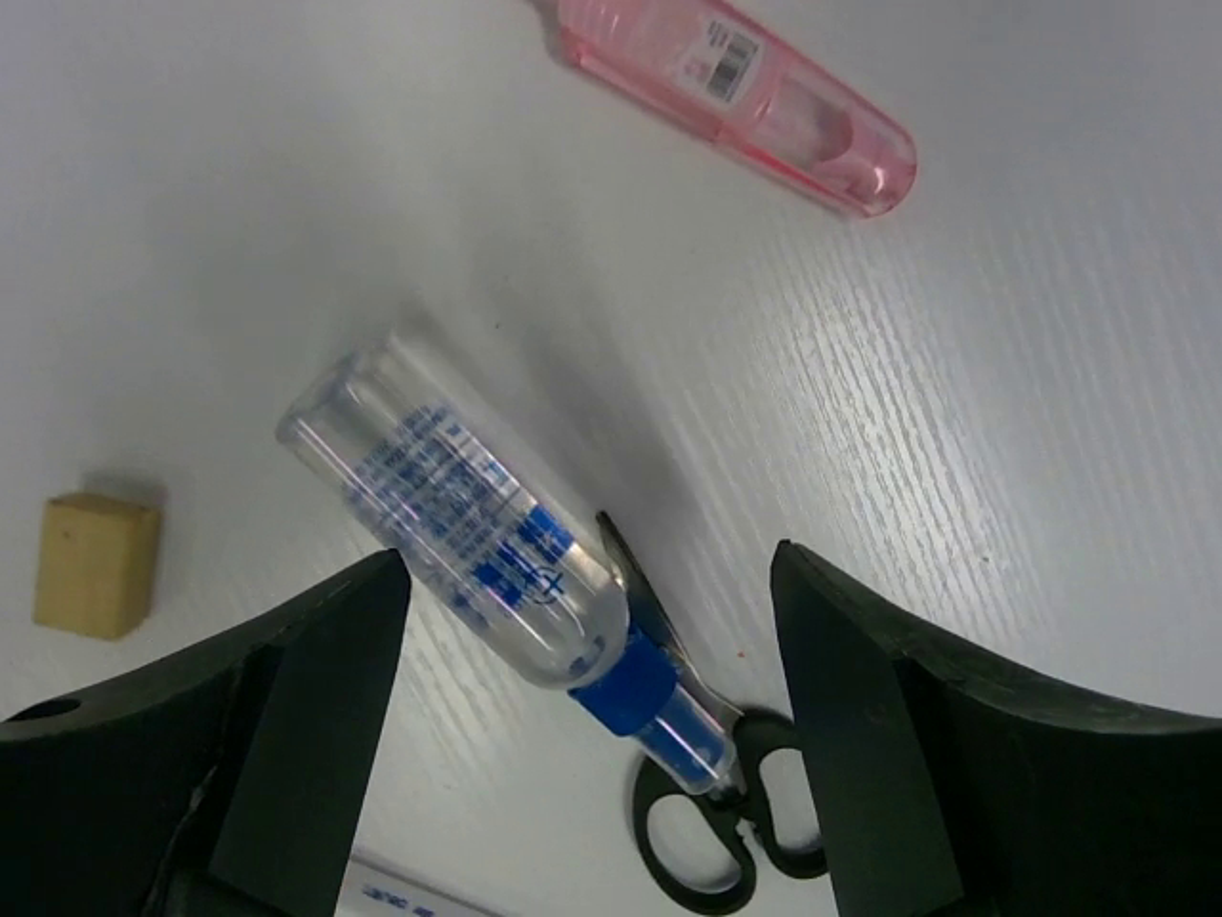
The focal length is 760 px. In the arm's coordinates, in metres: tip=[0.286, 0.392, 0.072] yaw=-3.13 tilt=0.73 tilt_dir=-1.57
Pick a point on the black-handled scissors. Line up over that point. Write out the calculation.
Black-handled scissors: pixel (726, 822)
Spot straight below the gripper: (593, 516)
Offset right in the image ≈ 0.034 m
Offset up in the image ≈ -0.085 m
Image right, in the arm's axes = (cos(yaw), sin(yaw)) = (cos(-3.13), sin(-3.13)) = (-1.000, -0.012)
Image up, in the arm's axes = (-sin(yaw), cos(yaw)) = (0.012, -1.000)
Move = offset right × image right + offset up × image up = 0.034 × (-1.000, -0.012) + (-0.085) × (0.012, -1.000) = (-0.035, 0.085) m
Target = tip + move = (0.286, 0.392) + (-0.035, 0.085) = (0.251, 0.477) m
Length of the move = √((-0.035)² + 0.085²) = 0.092 m
Lined up before moving (within 0.02 m)? 0.092 ≥ 0.02, so no
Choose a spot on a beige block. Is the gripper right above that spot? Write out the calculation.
Beige block: pixel (92, 558)
Spot straight below the gripper: (593, 516)
Offset right in the image ≈ -0.121 m
Offset up in the image ≈ -0.008 m
Image right, in the arm's axes = (cos(yaw), sin(yaw)) = (cos(-3.13), sin(-3.13)) = (-1.000, -0.012)
Image up, in the arm's axes = (-sin(yaw), cos(yaw)) = (0.012, -1.000)
Move = offset right × image right + offset up × image up = -0.121 × (-1.000, -0.012) + (-0.008) × (0.012, -1.000) = (0.121, 0.009) m
Target = tip + move = (0.286, 0.392) + (0.121, 0.009) = (0.407, 0.401) m
Length of the move = √(0.121² + 0.009²) = 0.121 m
Lined up (within 0.02 m)? 0.121 ≥ 0.02, so no
